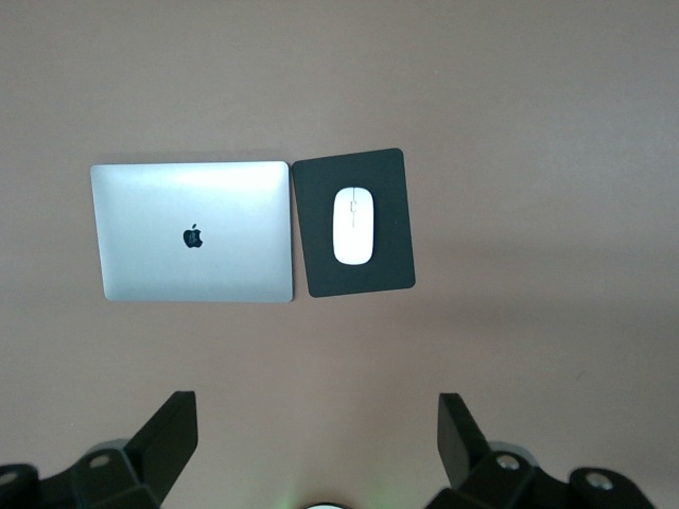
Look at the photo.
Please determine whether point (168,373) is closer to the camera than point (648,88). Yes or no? no
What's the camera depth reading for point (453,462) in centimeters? From where the picture was taken, point (453,462) is about 13.1cm away.
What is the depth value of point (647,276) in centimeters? Relative to the camera, point (647,276) sits at a depth of 60.3cm.
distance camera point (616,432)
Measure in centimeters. Point (616,432) is at a depth of 64.6cm.
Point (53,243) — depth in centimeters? The estimated depth of point (53,243) from the camera is 65.1cm.
